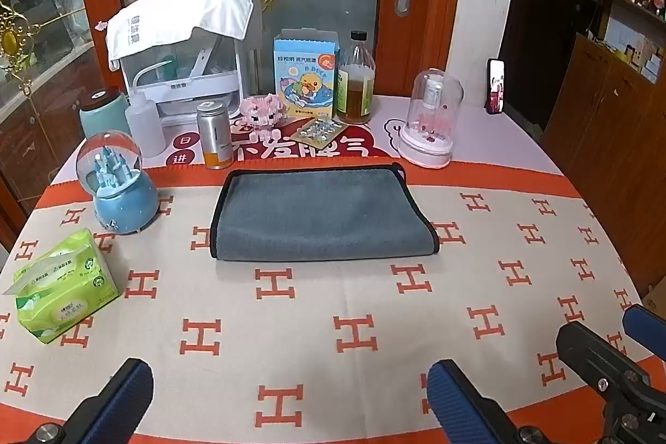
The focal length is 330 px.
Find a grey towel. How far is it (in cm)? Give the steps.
Location: (316, 213)
Endpoints: (213, 218), (419, 209)
Size in pixels = √((419 − 213)² + (218 − 209)²) = 206 px
Actual size ≈ 29.5 cm
Distance from the camera = focal length × actual size / size in pixels = 330 × 29.5 / 206 = 47.3 cm
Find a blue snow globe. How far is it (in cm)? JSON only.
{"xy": [124, 193], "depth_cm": 41.8}
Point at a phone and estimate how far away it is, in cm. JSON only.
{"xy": [494, 66], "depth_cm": 62.8}
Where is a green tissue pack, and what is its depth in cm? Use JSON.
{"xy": [66, 284], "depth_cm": 33.8}
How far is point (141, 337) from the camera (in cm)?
36.3
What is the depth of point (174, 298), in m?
0.395
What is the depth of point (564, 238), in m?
0.443
